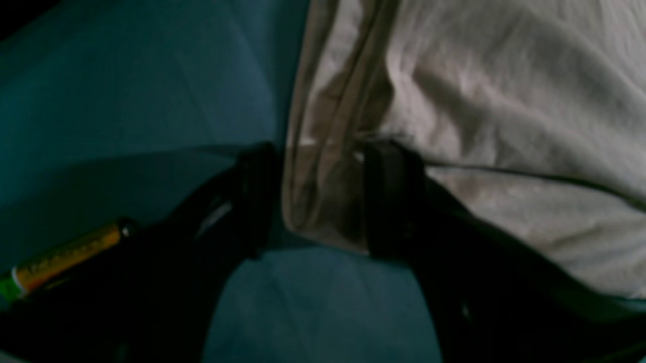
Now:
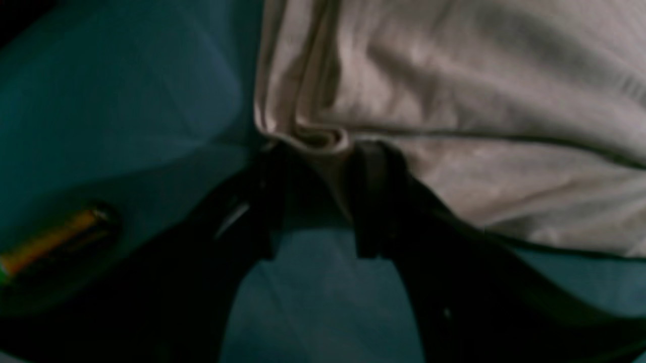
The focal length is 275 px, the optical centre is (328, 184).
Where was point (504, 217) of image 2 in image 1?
hidden
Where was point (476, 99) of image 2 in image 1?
[522, 135]
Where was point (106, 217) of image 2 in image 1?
[127, 233]
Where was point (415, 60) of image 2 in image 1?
[463, 90]
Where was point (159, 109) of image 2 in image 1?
[188, 120]
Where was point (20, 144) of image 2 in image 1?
[38, 148]
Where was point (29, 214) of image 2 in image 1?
[46, 224]
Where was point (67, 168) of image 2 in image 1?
[88, 177]
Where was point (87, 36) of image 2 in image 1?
[114, 33]
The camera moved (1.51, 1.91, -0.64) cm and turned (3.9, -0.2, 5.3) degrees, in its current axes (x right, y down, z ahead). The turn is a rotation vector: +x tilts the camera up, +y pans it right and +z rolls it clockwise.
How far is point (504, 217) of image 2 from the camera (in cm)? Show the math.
Same point in image 1: hidden, so can't triangulate
Depth by eye ≈ 14.1 cm
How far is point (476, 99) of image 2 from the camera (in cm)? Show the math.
Same point in image 1: (522, 135)
Lens distortion: small
With the camera's turn undone = (522, 135) rotated by (-3.9, 0.2, -5.3) degrees = (517, 136)
Parallax in x = 517 - 476 = 41 px
Pixels from centre = 517 - 328 = 189 px
Depth = (focal length * move right - pixels from centre * move ahead) / parallax = (275 * 1.51 - 189 * (-0.64)) / 41 = (415.25 - (-120.96)) / 41 = 536.21 / 41 = 13.1 cm
